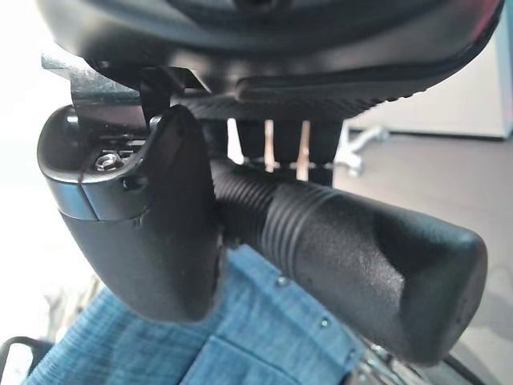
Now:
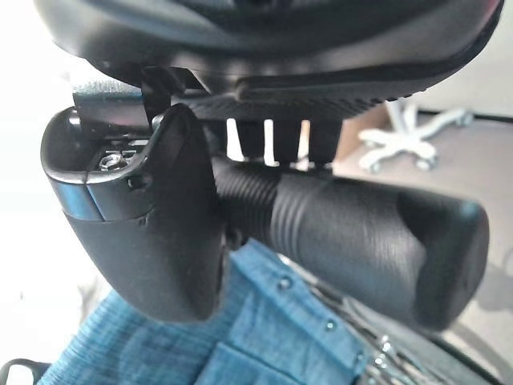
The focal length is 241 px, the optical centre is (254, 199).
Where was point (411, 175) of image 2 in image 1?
[346, 181]
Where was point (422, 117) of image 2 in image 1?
[352, 135]
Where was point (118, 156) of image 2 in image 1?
moved
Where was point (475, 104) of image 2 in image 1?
[389, 123]
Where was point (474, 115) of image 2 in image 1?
[389, 132]
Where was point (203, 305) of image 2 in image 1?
on the gripper
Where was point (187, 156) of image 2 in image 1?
on the gripper
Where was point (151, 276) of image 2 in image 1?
moved
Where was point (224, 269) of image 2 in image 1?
on the gripper
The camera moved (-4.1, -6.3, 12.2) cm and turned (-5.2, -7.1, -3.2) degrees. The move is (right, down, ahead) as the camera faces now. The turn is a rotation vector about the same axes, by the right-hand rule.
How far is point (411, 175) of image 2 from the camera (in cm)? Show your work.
Match in image 1: (346, 181)
Lens distortion: small
Without the rotation = (346, 181) rotated by (5.2, 7.1, 3.2) degrees = (385, 163)
Shift in x = 385 - 411 = -26 px
Pixels from centre = 385 - 254 = 131 px
Depth = (focal length * move right - pixels from centre * move ahead) / shift = (241 * (-4.1) - 131 * 12.2) / (-26) = (-988.1 - 1598.2) / (-26) = -2586.3 / (-26) = 99.5 cm
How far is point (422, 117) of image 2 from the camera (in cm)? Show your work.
Match in image 1: (352, 135)
Lens distortion: small
Without the rotation = (352, 135) rotated by (5.2, 7.1, 3.2) degrees = (397, 113)
Shift in x = 397 - 422 = -25 px
Pixels from centre = 397 - 254 = 143 px
Depth = (focal length * move right - pixels from centre * move ahead) / shift = (241 * (-4.1) - 143 * 12.2) / (-25) = (-988.1 - 1744.6) / (-25) = -2732.7 / (-25) = 109.3 cm
